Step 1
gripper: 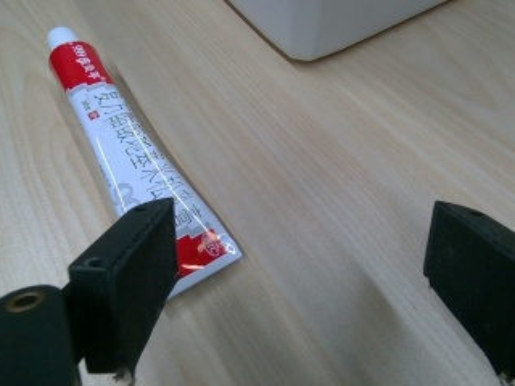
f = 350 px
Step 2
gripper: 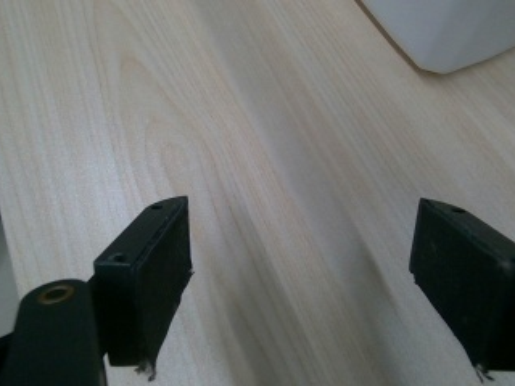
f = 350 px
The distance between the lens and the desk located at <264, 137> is 14.4 cm.
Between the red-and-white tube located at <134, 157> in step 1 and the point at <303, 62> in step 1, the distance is 9.9 cm.
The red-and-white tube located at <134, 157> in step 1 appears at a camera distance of 13.0 cm.
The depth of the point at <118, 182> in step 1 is 12.7 cm.
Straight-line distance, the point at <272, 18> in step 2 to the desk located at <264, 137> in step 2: 6.2 cm.
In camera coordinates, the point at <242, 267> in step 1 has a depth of 12.6 cm.
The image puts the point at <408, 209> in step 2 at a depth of 13.0 cm.
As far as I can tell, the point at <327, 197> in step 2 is 13.4 cm from the camera.
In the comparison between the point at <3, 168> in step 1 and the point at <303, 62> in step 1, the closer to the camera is the point at <3, 168> in step 1.
